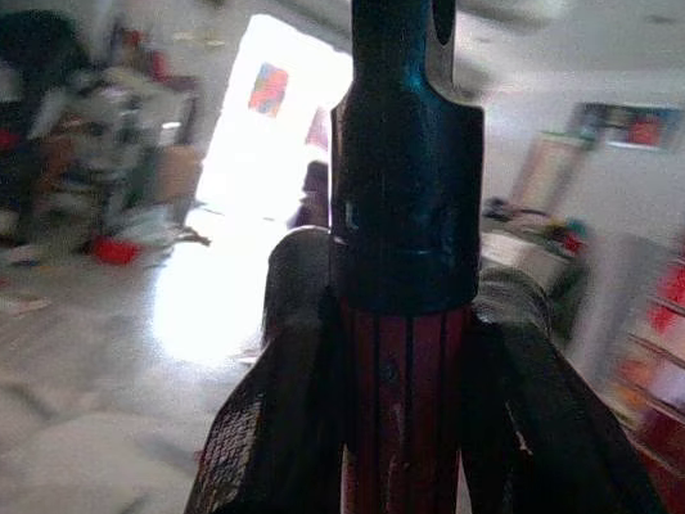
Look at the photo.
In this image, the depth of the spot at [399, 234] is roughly 0.072 m.
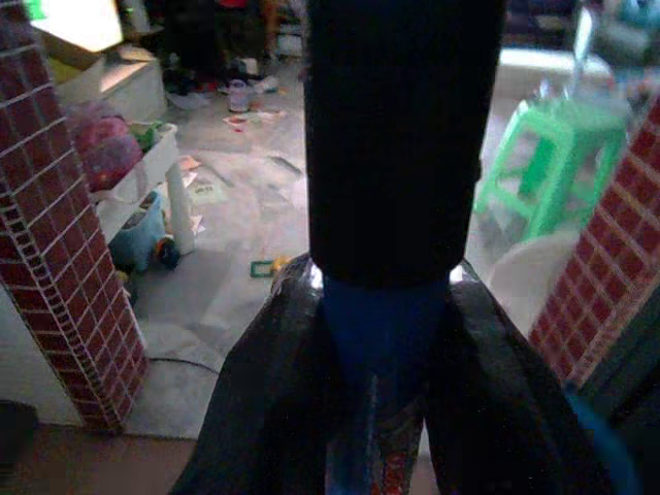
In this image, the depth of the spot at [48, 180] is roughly 0.604 m.
